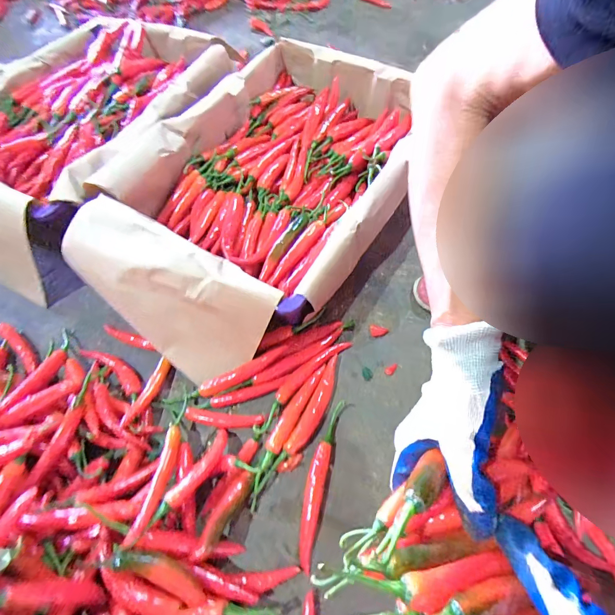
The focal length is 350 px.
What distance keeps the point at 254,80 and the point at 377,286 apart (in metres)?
0.42

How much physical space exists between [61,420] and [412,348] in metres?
0.47

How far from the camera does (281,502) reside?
1.376 ft

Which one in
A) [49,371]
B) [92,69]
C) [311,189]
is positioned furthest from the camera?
[92,69]

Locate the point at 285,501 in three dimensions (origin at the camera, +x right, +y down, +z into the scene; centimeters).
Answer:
(-2.6, 23.3, 42.0)

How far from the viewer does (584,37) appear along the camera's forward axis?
0.17 metres

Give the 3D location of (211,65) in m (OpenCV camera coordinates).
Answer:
(-0.174, -0.438, 0.632)

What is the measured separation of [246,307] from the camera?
1.387 feet

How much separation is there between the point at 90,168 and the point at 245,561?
559 millimetres

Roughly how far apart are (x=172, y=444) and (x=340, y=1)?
1.22 m

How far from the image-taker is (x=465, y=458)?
23.5 centimetres

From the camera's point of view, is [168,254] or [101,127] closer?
[168,254]

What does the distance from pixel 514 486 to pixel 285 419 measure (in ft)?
0.86

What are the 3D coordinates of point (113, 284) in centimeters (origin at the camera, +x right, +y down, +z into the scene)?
(-25.5, -3.0, 45.8)

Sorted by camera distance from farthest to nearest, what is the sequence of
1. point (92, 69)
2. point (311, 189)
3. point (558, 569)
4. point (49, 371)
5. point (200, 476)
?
point (92, 69)
point (311, 189)
point (49, 371)
point (200, 476)
point (558, 569)

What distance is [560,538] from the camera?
391mm

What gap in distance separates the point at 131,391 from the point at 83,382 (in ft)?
0.20

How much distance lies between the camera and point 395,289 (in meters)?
0.55

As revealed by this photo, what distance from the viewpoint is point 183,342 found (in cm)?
47.0

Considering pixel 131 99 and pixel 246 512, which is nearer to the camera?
pixel 246 512

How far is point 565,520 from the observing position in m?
0.39

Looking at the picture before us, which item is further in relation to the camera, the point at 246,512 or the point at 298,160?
the point at 298,160

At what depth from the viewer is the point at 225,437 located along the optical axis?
1.434ft
